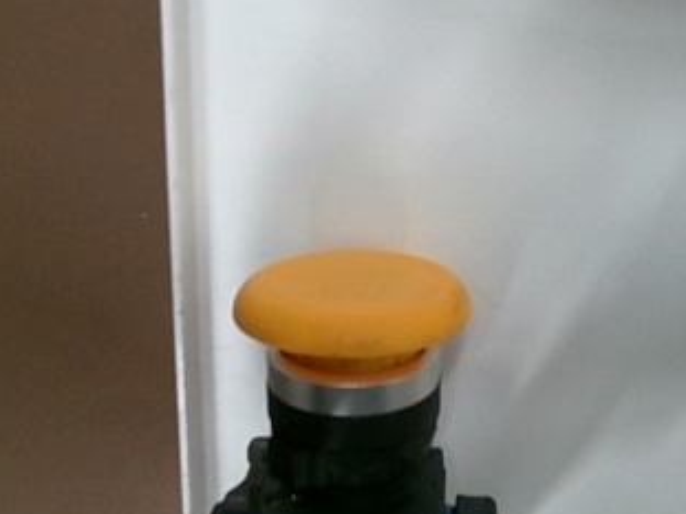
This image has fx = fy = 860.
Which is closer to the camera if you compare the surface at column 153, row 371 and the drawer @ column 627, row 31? Should be the drawer @ column 627, row 31.
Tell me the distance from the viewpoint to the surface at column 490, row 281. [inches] I'd say 6.4 in.
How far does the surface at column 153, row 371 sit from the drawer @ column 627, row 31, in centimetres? Best guess: 13.6 cm.
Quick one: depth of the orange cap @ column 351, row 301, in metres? 0.140 m, roughly.
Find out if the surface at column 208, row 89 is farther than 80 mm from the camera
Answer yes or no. Yes
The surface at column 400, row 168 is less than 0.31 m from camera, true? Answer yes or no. Yes
